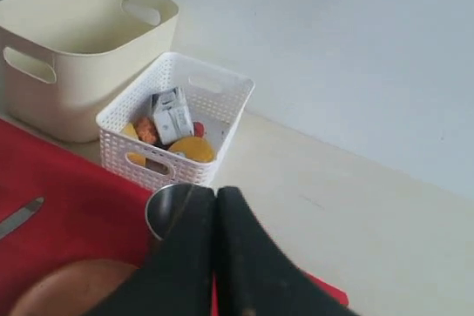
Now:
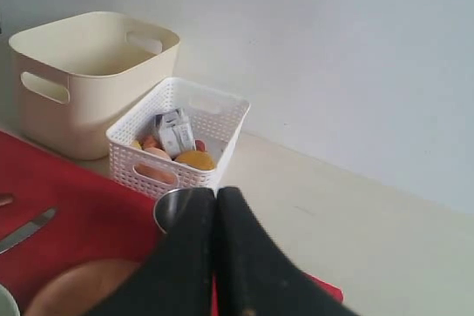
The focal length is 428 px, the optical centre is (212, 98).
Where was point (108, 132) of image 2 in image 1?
[99, 117]
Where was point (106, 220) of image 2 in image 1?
[97, 213]
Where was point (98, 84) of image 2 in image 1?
[87, 63]
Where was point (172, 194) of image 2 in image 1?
[166, 190]
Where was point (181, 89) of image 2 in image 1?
[180, 65]
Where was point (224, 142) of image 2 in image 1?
[225, 123]
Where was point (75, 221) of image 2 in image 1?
[63, 214]
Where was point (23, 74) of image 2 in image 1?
[5, 49]
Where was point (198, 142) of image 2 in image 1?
[196, 124]
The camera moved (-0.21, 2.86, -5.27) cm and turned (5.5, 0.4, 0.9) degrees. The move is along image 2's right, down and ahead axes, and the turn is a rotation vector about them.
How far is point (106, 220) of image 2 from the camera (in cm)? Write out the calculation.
In image 1: (97, 213)
Lens distortion: small
Without the rotation = (97, 213) rotated by (-5.5, -0.4, -0.9) degrees = (92, 261)
Shift in y = 261 - 220 = 41 px
Pixels from centre = 261 - 98 = 163 px
Depth = (focal length * move down - pixels from centre * move ahead) / shift = (428 * 2.86 - 163 * (-5.27)) / 41 = (1224.08 - (-859.01)) / 41 = 2083.09 / 41 = 50.8 cm
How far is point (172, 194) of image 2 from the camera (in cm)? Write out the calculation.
In image 1: (166, 190)
Lens distortion: small
Without the rotation = (166, 190) rotated by (-5.5, -0.4, -0.9) degrees = (164, 235)
Shift in y = 235 - 194 = 41 px
Pixels from centre = 235 - 98 = 137 px
Depth = (focal length * move down - pixels from centre * move ahead) / shift = (428 * 2.86 - 137 * (-5.27)) / 41 = (1224.08 - (-721.99)) / 41 = 1946.07 / 41 = 47.5 cm
